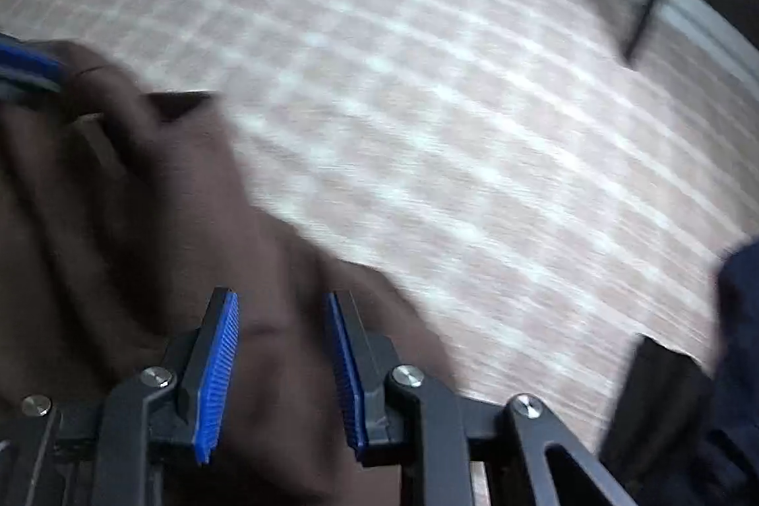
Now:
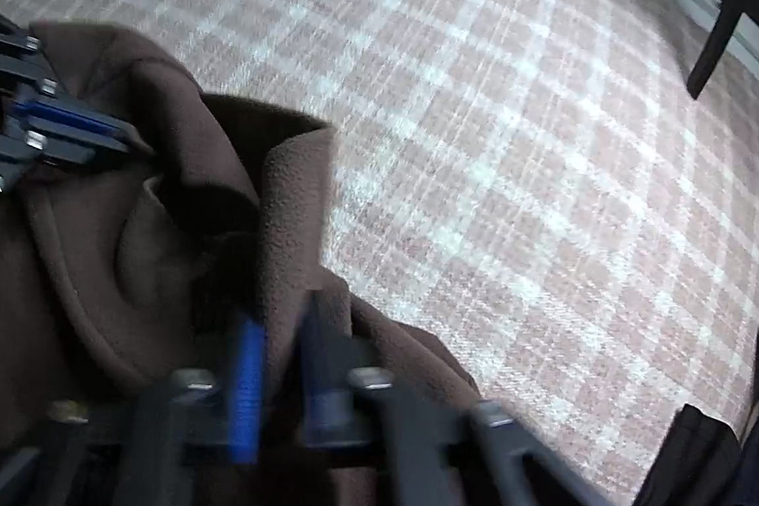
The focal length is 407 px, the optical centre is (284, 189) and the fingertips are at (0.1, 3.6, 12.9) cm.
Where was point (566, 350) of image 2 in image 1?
[511, 284]
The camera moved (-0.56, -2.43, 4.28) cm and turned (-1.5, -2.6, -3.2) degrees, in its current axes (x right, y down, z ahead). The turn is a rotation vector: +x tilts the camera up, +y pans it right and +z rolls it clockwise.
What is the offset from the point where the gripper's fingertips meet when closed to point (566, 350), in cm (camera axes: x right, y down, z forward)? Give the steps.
Match in image 1: (511, 284)
Lens distortion: too large to triangulate
Estimated depth ≈ 15.9 cm
Right of the camera ≈ 14.4 cm
Down from the camera ≈ 8.2 cm
Offset = (right, down, depth) − fingertips = (14.4, 8.2, 15.9) − (0.1, 3.6, 12.9) = (14.3, 4.6, 3.0) cm
If I closed now, would that point be between the fingertips? no
